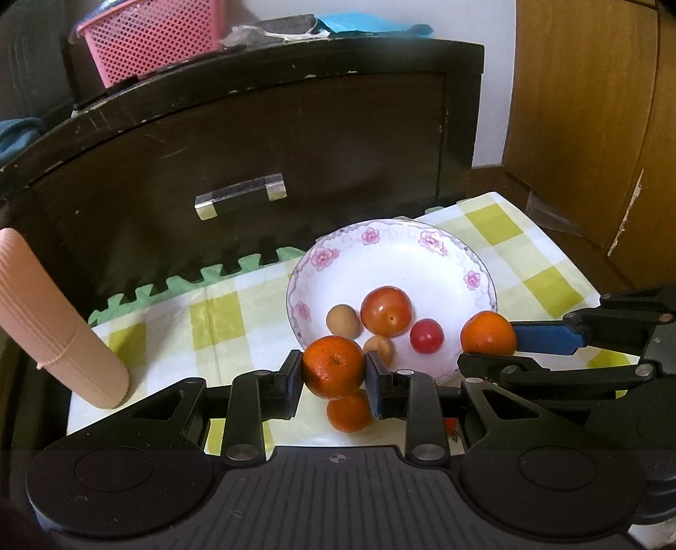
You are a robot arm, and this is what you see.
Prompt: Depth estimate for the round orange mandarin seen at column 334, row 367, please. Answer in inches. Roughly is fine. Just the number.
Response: 6

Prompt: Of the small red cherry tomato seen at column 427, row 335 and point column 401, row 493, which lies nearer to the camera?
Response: point column 401, row 493

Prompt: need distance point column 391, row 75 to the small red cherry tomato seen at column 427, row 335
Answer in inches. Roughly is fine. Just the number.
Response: 9

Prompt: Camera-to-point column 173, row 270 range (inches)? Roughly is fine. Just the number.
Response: 13

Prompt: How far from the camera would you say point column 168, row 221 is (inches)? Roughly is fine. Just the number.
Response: 12

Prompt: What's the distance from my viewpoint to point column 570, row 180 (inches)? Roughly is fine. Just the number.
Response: 23

